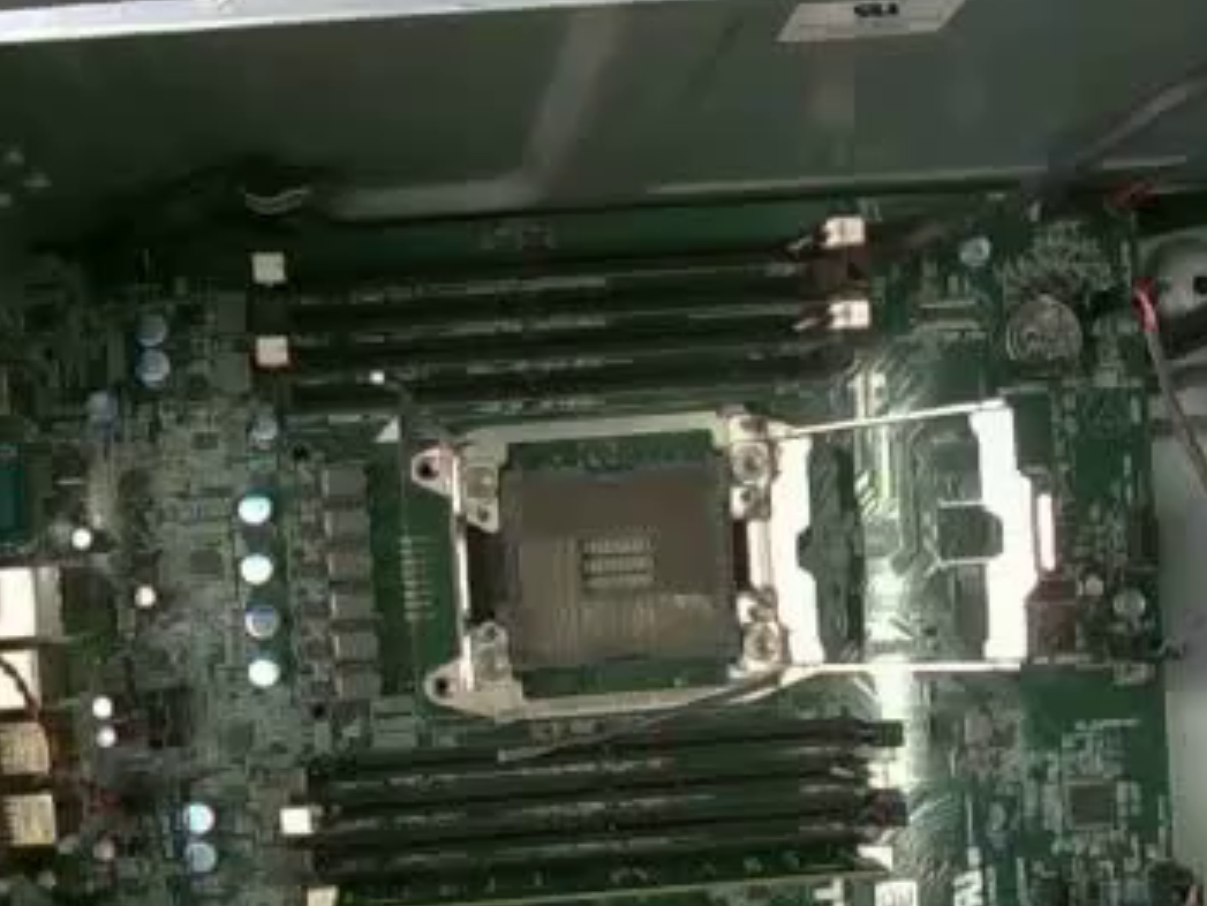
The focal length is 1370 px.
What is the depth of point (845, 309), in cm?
33.6
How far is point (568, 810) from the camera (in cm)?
35.1
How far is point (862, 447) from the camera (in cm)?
35.1
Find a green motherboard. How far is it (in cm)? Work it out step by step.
Position in the image: (624, 610)
Edge pixels: (26, 761), (1159, 707)
Size in pixels = sqrt((1159 - 26)^2 + (761 - 707)^2) = 1134 px
True size: about 29.3 cm
Distance from the camera = focal length * true size / size in pixels = 1370 * 29.3 / 1134 = 35.4 cm
